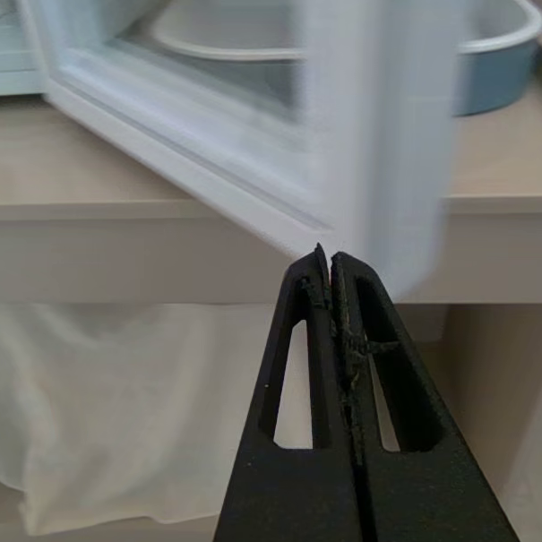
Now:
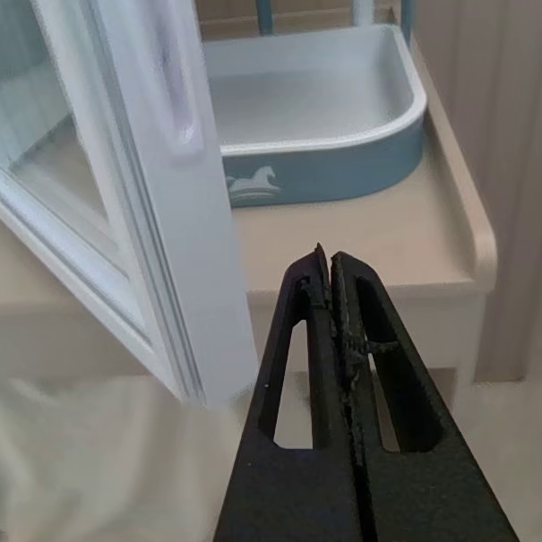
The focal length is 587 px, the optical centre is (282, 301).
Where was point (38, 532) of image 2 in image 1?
[61, 491]
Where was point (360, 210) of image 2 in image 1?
[474, 128]
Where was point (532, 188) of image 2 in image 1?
out of view
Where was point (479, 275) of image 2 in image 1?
out of view
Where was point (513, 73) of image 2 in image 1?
out of view
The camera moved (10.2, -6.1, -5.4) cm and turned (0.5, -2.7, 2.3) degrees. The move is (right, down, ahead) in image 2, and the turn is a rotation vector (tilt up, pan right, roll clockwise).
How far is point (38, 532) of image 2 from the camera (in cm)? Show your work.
Same point in image 1: (61, 491)
Lens distortion: small
Corrected for the turn = (61, 491) rotated by (-0.5, 2.7, -2.3) degrees = (99, 502)
Shift in x = 99 - 38 = 61 px
Pixels from centre = 99 - 282 = -183 px
Depth = (focal length * move right - pixels from centre * move ahead) / shift = (587 * 10.2 - (-183) * (-5.4)) / 61 = (5987.4 - 988.2) / 61 = 4999.2 / 61 = 82.0 cm
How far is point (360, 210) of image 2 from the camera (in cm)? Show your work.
Same point in image 1: (474, 128)
Lens distortion: small
Corrected for the turn = (474, 128) rotated by (-0.5, 2.7, -2.3) degrees = (497, 123)
Shift in x = 497 - 360 = 137 px
Pixels from centre = 497 - 282 = 215 px
Depth = (focal length * move right - pixels from centre * move ahead) / shift = (587 * 10.2 - 215 * (-5.4)) / 137 = (5987.4 - (-1161)) / 137 = 7148.4 / 137 = 52.2 cm
